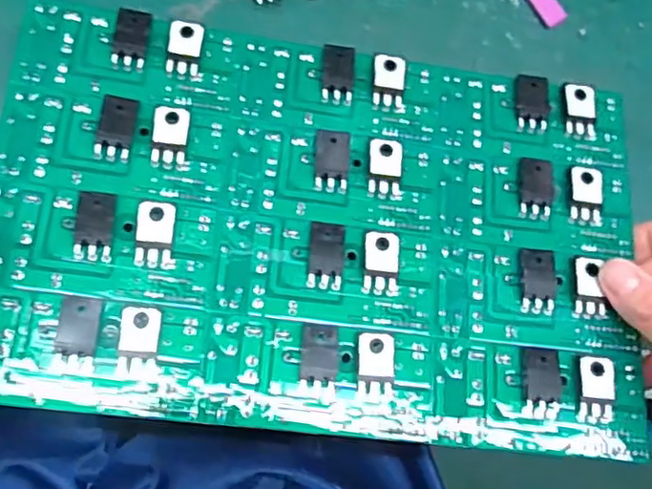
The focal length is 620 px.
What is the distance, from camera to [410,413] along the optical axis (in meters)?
0.255

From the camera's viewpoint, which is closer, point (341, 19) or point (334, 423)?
point (334, 423)

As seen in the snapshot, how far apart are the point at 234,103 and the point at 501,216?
0.132m

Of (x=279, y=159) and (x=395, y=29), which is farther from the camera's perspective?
(x=395, y=29)

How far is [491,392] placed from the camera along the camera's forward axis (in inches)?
10.42

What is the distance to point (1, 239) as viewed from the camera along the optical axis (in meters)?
0.240

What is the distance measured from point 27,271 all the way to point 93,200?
0.038 meters

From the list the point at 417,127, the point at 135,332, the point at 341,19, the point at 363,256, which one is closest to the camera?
the point at 135,332

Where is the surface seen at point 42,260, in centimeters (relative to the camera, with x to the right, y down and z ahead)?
(-11.3, 0.6, 24.1)

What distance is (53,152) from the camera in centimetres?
25.5

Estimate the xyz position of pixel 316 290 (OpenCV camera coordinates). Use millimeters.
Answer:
(-4, 20, 262)

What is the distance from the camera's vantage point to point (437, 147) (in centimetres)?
29.4

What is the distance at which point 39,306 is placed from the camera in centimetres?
23.5

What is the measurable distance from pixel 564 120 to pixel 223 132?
16.4 centimetres

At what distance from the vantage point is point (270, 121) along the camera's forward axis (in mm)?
282

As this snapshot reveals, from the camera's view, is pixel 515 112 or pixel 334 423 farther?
pixel 515 112

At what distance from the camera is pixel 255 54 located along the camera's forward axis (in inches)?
11.42

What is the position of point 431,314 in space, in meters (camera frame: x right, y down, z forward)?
(0.045, 0.030, 0.269)

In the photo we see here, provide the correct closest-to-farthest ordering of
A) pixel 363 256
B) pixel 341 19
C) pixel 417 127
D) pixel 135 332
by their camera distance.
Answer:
pixel 135 332
pixel 363 256
pixel 417 127
pixel 341 19

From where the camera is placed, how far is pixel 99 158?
25.7cm

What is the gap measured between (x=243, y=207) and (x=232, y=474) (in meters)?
0.179

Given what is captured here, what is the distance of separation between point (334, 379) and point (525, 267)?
9.9cm

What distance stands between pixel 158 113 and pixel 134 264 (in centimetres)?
6.7
